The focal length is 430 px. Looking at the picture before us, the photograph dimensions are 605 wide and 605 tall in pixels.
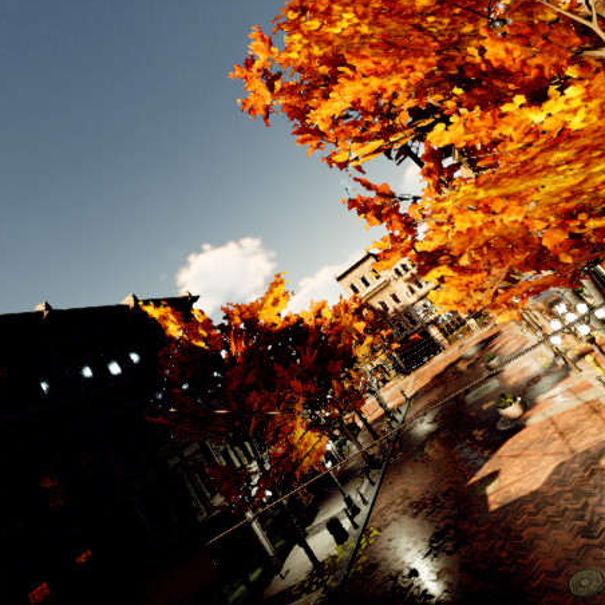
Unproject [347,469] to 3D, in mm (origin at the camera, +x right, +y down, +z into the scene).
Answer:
(2722, 10595, 28818)

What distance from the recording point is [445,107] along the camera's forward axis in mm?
5388

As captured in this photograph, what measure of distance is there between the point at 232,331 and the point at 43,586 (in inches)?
364

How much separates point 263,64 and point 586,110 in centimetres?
1407

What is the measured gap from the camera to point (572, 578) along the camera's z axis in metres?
9.48

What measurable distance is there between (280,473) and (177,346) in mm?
6061

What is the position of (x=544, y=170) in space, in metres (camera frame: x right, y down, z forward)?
(1.74, -0.97, 3.23)

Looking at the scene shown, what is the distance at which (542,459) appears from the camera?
1455 centimetres

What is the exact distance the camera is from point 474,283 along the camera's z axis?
38.9 feet

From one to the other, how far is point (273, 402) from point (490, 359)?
52.3 feet

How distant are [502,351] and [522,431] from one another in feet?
51.9

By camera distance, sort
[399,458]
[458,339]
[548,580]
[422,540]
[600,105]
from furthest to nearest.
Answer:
[458,339]
[399,458]
[422,540]
[548,580]
[600,105]

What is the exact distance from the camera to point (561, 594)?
30.5 ft

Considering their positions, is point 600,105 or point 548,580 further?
point 548,580

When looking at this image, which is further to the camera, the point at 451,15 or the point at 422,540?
the point at 422,540

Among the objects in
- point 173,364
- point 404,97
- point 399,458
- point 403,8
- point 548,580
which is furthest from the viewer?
point 399,458

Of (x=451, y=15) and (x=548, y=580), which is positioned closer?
(x=451, y=15)

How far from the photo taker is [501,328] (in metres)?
40.9

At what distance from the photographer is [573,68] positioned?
2671mm

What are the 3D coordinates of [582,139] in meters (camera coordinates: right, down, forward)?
(1.79, -1.06, 2.87)

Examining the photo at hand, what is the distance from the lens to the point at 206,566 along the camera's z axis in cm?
1240

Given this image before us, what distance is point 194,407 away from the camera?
54.8ft

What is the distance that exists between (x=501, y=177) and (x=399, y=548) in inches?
590
